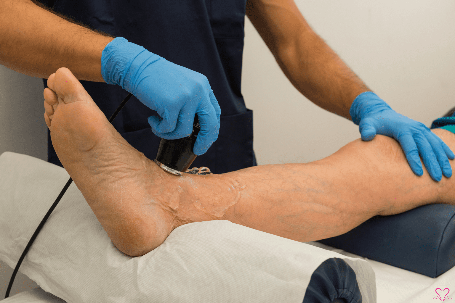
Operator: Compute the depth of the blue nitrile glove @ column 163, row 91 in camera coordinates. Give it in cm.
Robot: 53.1
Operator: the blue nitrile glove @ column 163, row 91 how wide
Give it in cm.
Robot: 8.1
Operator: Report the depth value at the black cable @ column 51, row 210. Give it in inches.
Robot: 21.7
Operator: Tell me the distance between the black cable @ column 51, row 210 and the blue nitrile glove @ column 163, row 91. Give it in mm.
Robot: 204
